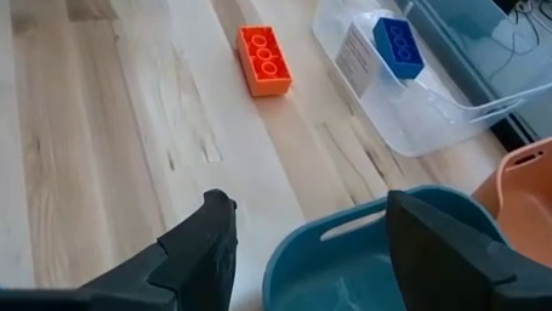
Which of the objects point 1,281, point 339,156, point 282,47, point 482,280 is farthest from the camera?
point 282,47

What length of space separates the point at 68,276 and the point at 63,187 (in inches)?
2.32

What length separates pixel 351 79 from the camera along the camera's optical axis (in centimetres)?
36.4

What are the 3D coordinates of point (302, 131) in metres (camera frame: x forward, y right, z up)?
(0.333, 0.022, 0.020)

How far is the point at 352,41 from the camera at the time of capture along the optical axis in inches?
13.61

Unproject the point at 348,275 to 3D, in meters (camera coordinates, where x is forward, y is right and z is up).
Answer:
(0.271, 0.049, -0.081)

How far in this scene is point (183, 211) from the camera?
0.271 m

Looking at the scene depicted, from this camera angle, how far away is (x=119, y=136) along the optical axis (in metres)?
0.289

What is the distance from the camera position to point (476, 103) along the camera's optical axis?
15.56 inches

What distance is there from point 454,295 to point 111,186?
0.242 meters

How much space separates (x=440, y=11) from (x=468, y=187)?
199 millimetres

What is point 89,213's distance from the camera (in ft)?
0.835

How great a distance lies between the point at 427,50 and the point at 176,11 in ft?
0.881

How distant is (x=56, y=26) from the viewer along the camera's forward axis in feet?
1.075

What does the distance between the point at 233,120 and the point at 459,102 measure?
23.2 cm

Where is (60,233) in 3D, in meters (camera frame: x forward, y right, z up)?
(0.244, -0.133, -0.048)

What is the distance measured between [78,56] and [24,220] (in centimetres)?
14.2

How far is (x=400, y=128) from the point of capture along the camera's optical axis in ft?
1.075

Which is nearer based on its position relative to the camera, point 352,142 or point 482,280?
point 482,280

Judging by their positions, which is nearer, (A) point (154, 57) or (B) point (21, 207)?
(B) point (21, 207)

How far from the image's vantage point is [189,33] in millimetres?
361

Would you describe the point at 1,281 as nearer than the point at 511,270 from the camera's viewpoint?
No

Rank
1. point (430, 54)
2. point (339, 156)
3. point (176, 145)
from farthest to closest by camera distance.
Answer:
point (430, 54) > point (339, 156) > point (176, 145)
